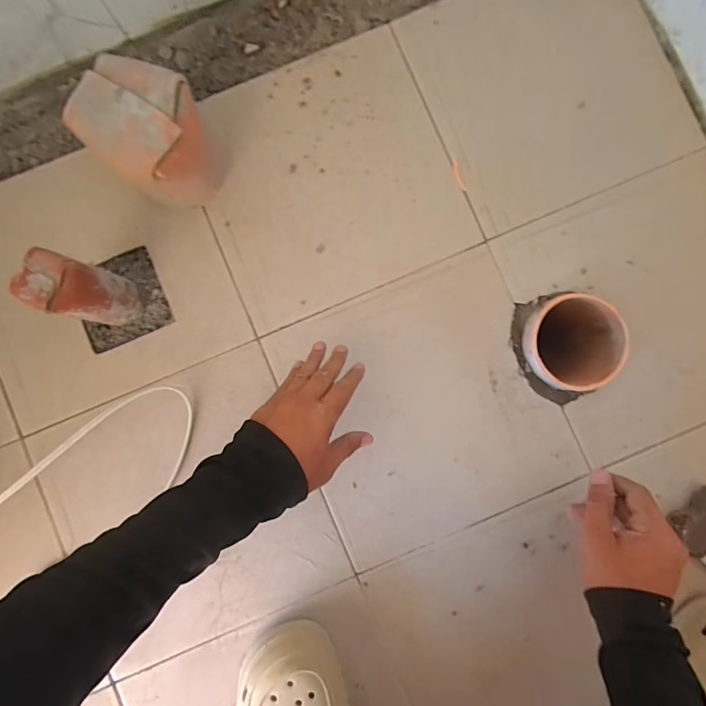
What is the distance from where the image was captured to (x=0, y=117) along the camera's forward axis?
0.508 meters

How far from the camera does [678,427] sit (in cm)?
48.3

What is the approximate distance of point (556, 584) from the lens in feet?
1.546

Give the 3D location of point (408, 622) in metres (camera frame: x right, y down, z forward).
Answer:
(0.064, 0.308, 0.472)

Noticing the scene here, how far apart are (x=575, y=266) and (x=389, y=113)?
0.290 m

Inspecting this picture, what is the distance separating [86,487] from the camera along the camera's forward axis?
0.466m

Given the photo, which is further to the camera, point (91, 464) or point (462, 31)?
point (462, 31)

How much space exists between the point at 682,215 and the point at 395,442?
437mm

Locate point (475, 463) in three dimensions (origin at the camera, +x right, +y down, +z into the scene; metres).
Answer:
(0.145, 0.131, 0.486)

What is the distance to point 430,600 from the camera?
0.475 metres

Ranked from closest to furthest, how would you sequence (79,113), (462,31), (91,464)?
(79,113)
(91,464)
(462,31)

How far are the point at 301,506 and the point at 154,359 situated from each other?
246 mm

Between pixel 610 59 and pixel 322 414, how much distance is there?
0.552 meters

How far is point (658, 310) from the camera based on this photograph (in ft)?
1.586

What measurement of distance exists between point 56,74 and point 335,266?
0.402 metres

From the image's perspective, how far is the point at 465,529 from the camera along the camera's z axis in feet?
1.573

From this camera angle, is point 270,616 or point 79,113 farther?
point 270,616

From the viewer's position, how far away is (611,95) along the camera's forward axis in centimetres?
50.1

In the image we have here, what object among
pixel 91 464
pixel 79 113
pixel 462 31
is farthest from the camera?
pixel 462 31

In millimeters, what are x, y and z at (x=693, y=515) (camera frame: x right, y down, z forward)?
(372, 177, 450)

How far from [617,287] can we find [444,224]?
0.219 m

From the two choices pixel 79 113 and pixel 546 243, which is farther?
pixel 546 243

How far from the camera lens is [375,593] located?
1.567 ft
